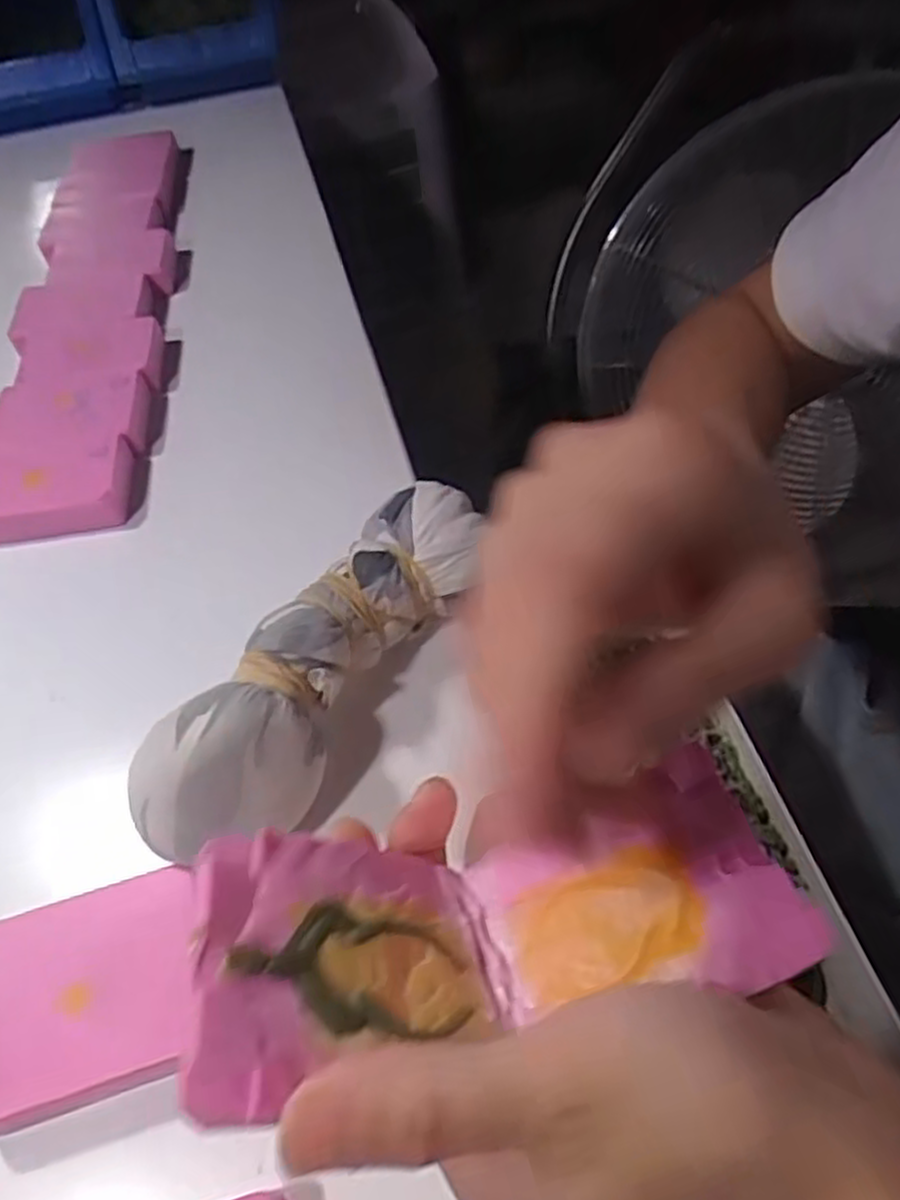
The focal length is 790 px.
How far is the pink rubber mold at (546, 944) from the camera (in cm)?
17.6
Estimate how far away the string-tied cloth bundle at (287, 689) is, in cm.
27.4
